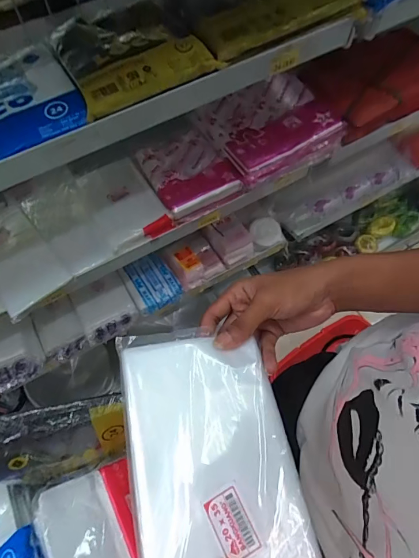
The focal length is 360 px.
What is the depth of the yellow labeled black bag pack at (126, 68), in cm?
52.0
